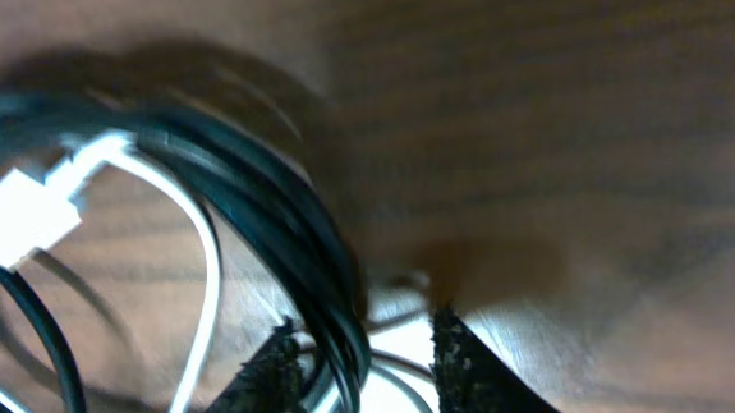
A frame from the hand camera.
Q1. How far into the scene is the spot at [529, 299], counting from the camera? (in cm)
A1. about 10.0 centimeters

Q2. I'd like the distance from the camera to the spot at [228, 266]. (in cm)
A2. about 10.7 centimeters

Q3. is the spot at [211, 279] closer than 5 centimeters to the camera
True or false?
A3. false

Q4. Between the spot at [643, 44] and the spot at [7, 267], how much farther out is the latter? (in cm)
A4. about 3.1 centimeters

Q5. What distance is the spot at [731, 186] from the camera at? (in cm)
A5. about 8.7 centimeters

